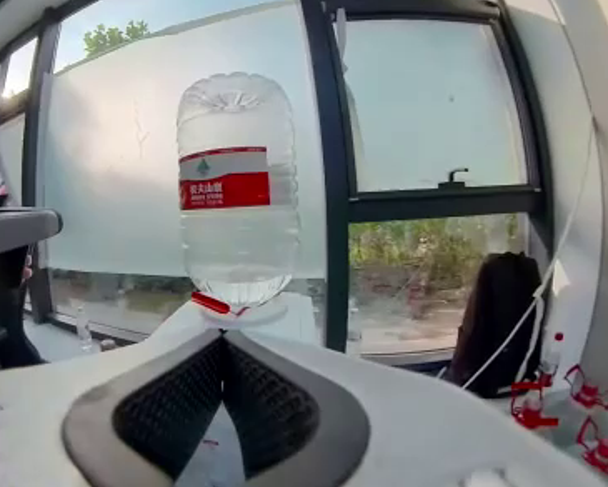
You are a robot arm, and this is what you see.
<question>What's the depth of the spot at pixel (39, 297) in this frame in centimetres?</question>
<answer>About 98.9 cm from the camera.</answer>
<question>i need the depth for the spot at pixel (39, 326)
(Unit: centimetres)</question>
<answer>Somewhere near 95.4 cm.</answer>
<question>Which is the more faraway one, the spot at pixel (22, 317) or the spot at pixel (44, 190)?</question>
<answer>The spot at pixel (44, 190) sits farther back.</answer>
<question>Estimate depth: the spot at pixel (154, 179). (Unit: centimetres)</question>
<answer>The depth is 95.6 cm.</answer>
